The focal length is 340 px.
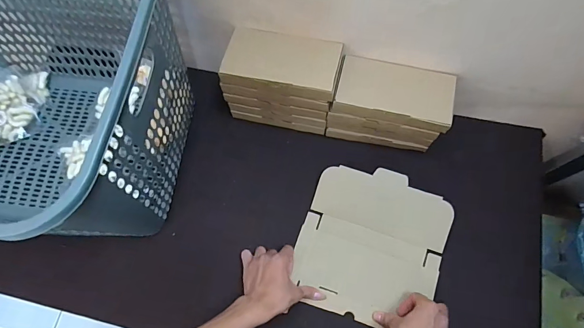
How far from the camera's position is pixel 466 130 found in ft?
2.441

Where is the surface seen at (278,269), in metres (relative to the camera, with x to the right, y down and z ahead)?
(-0.022, 0.171, 0.548)

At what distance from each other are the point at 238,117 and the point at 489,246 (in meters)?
0.563

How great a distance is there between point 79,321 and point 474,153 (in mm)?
1564

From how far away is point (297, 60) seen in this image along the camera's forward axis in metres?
0.610

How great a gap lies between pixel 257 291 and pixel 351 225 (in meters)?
0.222

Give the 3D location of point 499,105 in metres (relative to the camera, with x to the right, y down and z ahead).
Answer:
(0.408, -0.115, 0.676)

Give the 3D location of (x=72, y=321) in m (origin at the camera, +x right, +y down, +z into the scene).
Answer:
(-0.886, 0.640, 1.369)

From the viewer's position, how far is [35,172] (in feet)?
2.362

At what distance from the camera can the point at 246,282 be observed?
1.870 feet

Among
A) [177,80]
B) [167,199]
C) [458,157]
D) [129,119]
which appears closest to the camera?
[129,119]

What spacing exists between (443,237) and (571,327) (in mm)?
497

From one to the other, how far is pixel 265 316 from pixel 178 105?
0.380 metres

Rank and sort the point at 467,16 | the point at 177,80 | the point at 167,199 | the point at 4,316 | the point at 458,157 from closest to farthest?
the point at 467,16, the point at 177,80, the point at 167,199, the point at 458,157, the point at 4,316

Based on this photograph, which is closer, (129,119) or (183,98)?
(129,119)

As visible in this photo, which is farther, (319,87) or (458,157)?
(458,157)

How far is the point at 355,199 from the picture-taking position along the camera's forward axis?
65.1 centimetres

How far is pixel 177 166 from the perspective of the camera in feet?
2.138

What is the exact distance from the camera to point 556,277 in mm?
835

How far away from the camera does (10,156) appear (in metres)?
0.720

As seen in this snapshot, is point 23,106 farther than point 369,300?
Yes

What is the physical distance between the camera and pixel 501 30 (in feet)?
1.770

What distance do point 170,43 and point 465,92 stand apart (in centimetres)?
52.5
